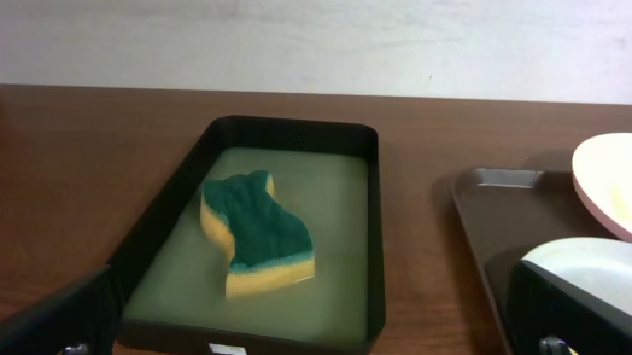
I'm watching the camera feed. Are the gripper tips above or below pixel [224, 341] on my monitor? above
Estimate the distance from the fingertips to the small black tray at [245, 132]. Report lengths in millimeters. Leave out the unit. 382
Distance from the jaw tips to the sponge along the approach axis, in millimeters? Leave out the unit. 168
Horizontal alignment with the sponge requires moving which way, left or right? left
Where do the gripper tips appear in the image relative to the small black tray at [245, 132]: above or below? below
